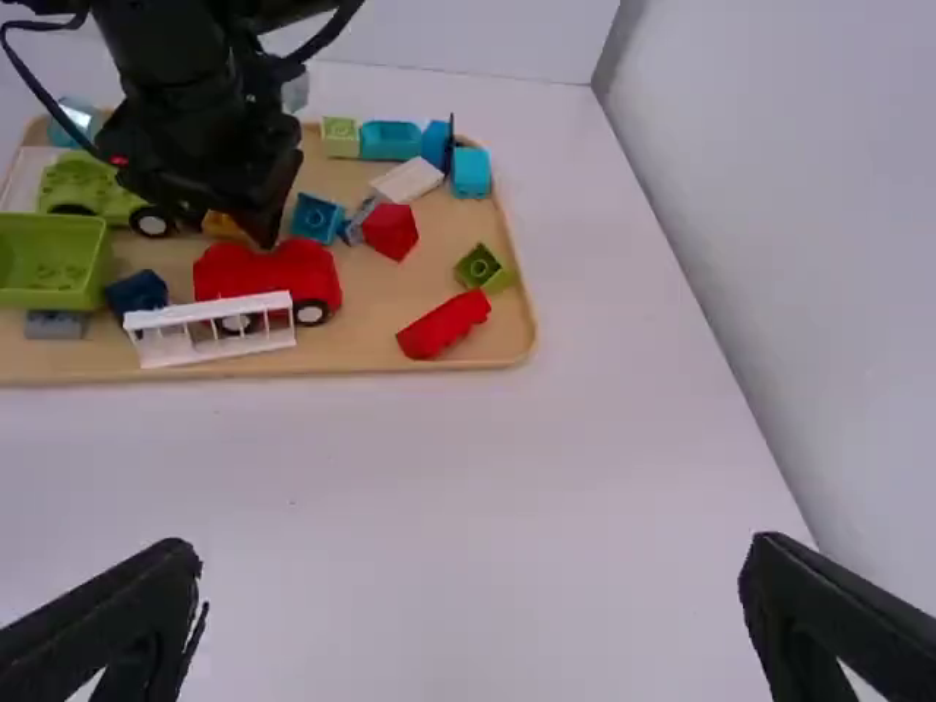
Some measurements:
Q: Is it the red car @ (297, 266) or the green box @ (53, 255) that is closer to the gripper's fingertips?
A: The red car
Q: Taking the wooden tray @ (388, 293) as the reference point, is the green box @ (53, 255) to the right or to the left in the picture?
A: Left
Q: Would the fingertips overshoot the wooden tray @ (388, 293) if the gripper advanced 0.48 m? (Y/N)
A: Y
